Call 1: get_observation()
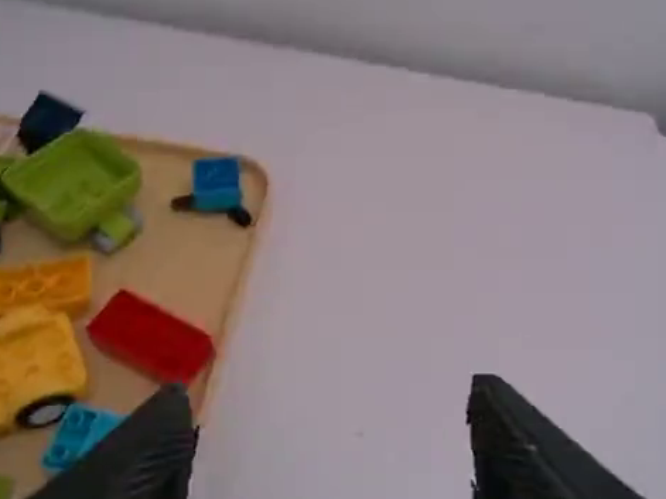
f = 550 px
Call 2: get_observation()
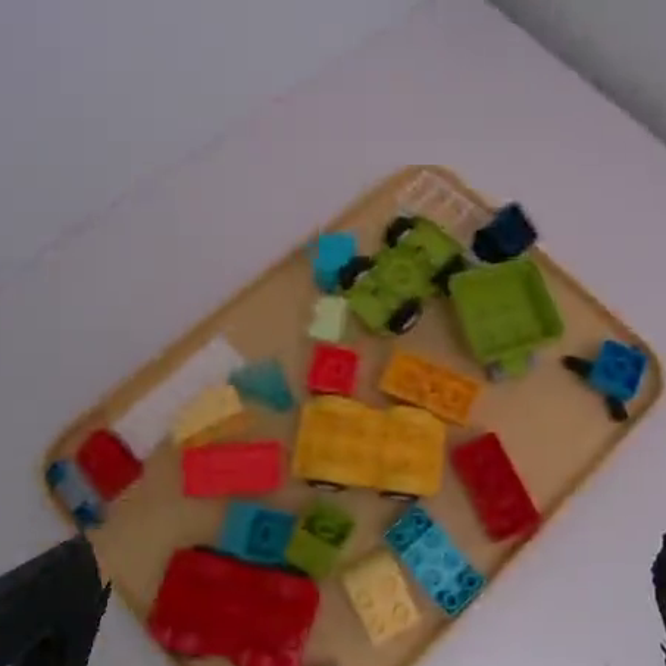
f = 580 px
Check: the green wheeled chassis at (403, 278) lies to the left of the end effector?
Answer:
no
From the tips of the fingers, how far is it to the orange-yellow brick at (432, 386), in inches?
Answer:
roughly 11.9 inches
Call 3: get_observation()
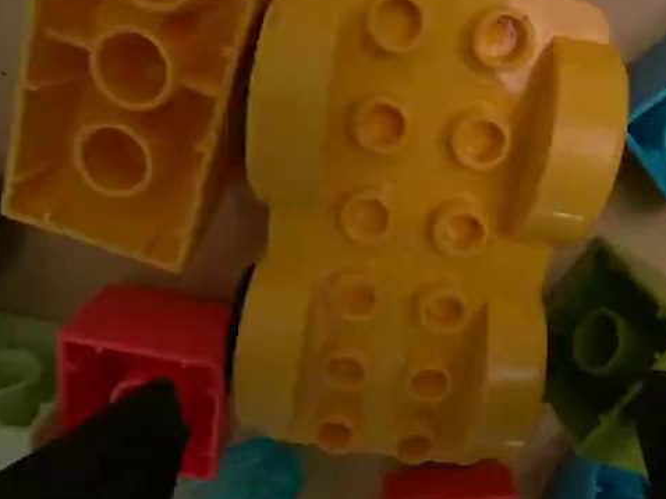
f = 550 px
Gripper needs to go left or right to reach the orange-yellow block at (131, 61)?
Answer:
left
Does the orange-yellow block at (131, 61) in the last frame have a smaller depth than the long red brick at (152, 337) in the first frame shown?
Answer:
yes
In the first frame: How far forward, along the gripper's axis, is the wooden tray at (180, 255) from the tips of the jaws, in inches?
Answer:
roughly 9.8 inches
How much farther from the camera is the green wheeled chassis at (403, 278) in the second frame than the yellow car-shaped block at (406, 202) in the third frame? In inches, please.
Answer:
12.9 inches
